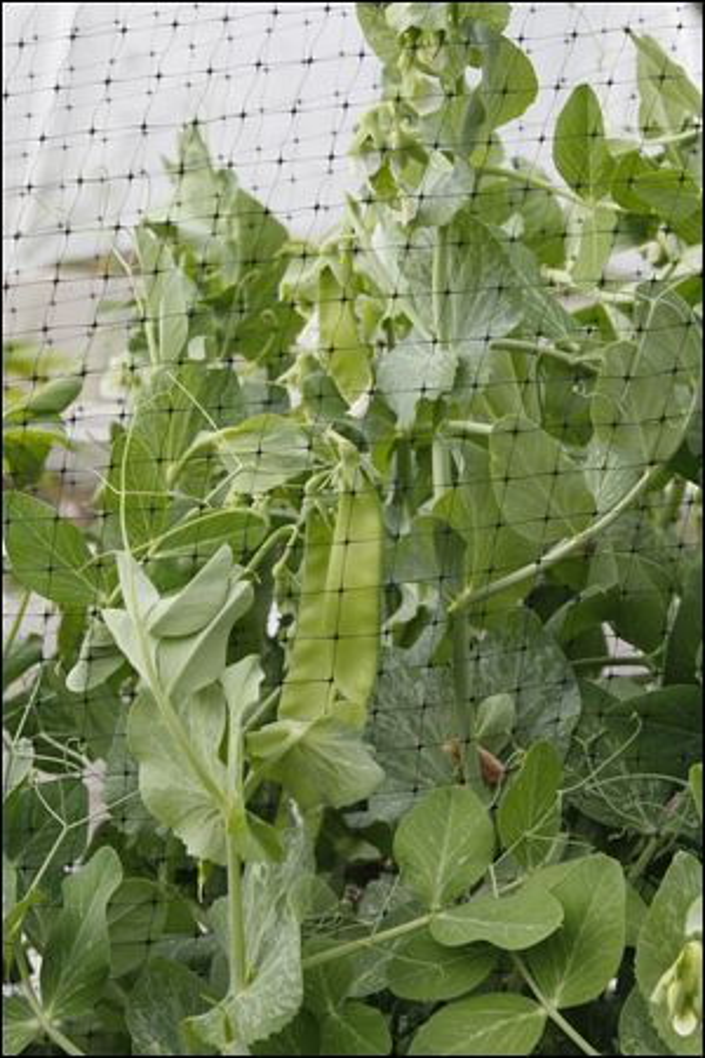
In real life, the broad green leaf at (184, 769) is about 2.3 inches long.
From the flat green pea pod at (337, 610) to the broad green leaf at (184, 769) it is 3.7 inches.
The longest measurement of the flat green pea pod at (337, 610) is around 3.5 inches.
